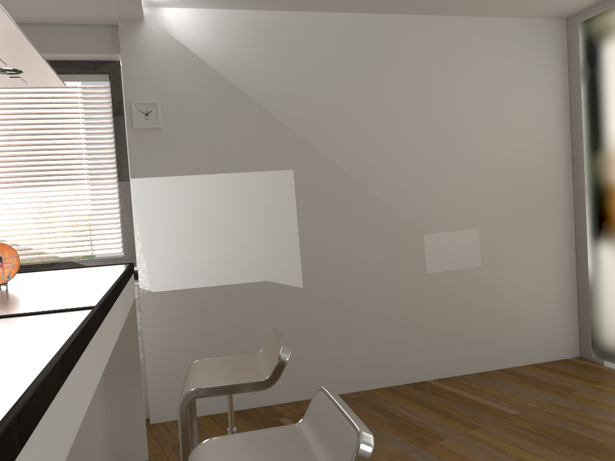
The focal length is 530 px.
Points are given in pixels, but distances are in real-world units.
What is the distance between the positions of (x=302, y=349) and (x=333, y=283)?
518 millimetres

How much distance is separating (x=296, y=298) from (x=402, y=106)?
1612mm

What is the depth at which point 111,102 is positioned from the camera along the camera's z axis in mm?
3698

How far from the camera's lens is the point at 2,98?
3552mm

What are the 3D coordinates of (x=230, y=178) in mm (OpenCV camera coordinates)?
(-528, -356, 3646)

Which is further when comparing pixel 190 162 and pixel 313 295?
pixel 313 295

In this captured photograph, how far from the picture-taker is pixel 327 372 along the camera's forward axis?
152 inches

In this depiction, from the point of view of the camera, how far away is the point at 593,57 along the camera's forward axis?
13.2 ft

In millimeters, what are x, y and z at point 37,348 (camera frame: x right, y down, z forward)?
(-569, 249, 1122)

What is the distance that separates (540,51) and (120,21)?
10.3 ft

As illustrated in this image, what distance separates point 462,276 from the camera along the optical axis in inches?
162

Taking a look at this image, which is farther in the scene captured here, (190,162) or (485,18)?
(485,18)

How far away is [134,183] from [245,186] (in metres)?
0.73

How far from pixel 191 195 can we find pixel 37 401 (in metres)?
2.82

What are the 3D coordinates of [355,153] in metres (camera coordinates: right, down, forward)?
(0.35, -0.56, 3.86)

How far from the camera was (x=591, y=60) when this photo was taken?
13.2 feet

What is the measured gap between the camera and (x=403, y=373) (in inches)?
158

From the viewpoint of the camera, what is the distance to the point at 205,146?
3.60 metres

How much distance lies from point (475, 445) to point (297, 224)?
1.79 meters

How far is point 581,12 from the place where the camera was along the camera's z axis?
411 centimetres

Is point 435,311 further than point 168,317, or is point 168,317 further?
point 435,311
